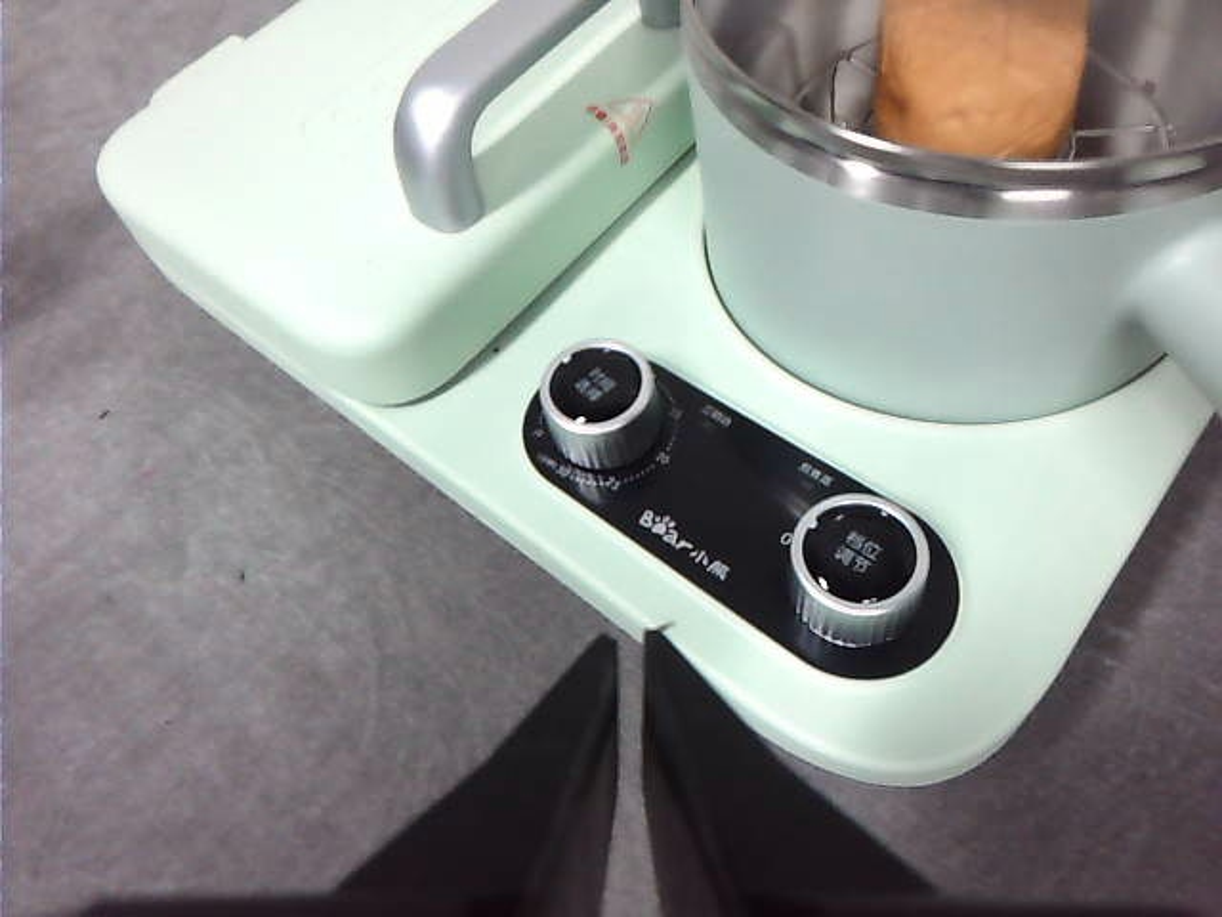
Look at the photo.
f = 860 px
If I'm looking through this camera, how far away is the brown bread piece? 205 mm.
